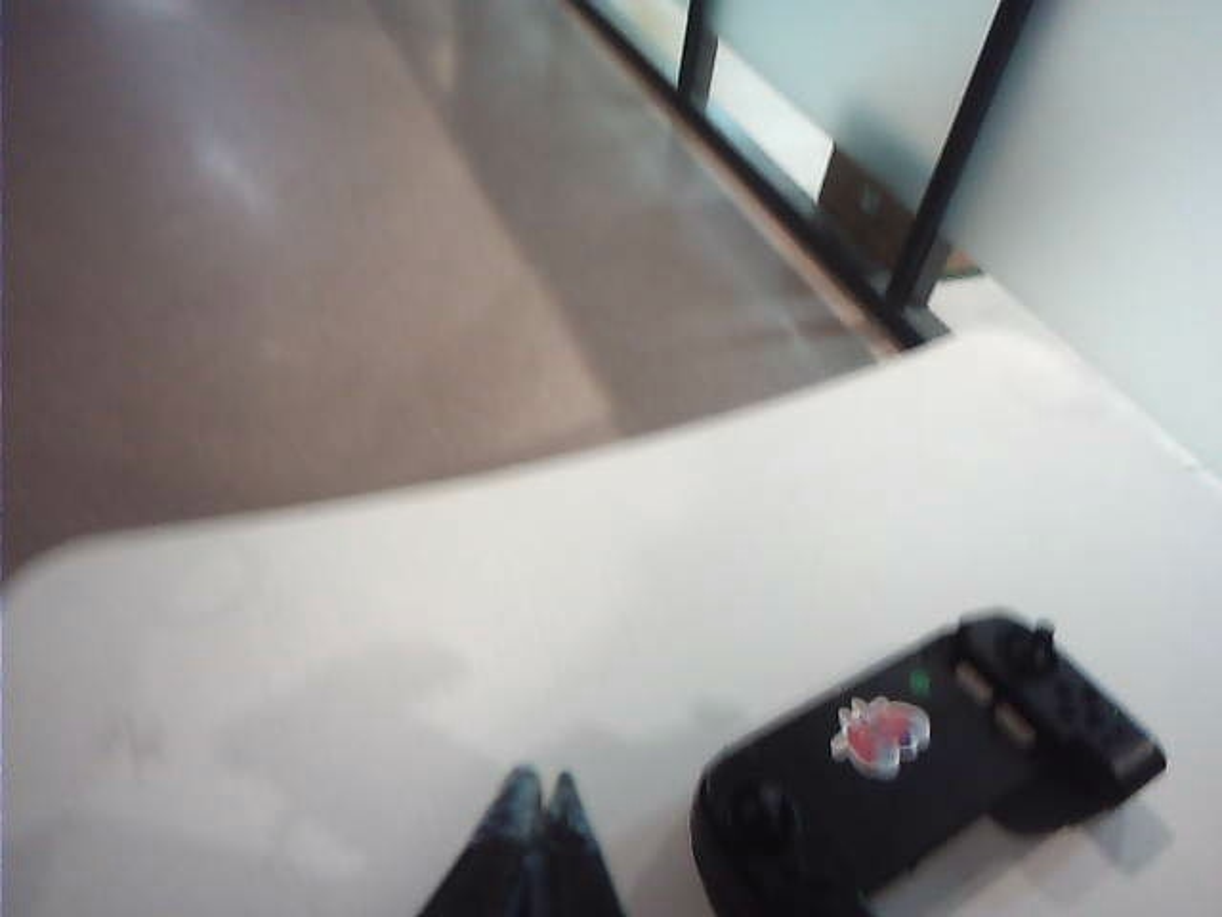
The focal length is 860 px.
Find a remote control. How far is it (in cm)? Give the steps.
Pixel: (982, 721)
Endpoints: (868, 670), (943, 842)
Span in the image = sqrt((943 - 868)**2 + (842 - 670)**2) = 188 px
Real span ~ 8.3 cm
Depth = focal length * real span / span in the image = 860 * 8.3 / 188 = 38.0 cm
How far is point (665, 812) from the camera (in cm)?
39.9
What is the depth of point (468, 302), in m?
1.778
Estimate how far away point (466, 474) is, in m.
1.463
